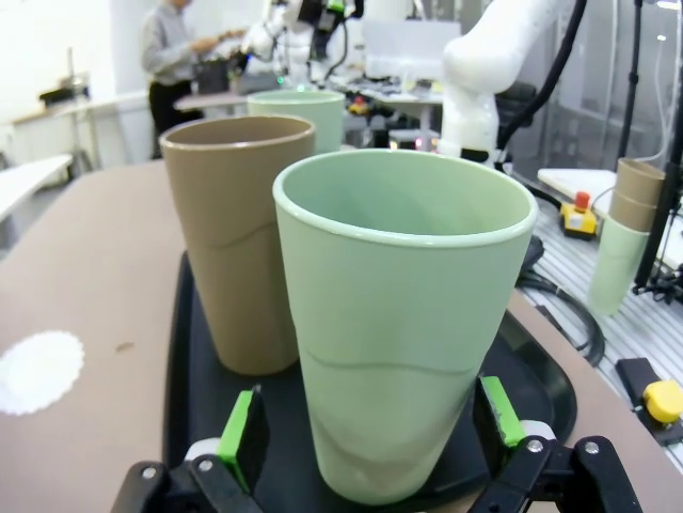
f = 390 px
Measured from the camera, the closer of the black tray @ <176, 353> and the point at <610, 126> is the black tray @ <176, 353>.
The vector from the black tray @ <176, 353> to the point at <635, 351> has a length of 23.8 inches.
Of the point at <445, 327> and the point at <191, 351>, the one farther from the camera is the point at <191, 351>.
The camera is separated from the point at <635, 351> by 18.2 inches.
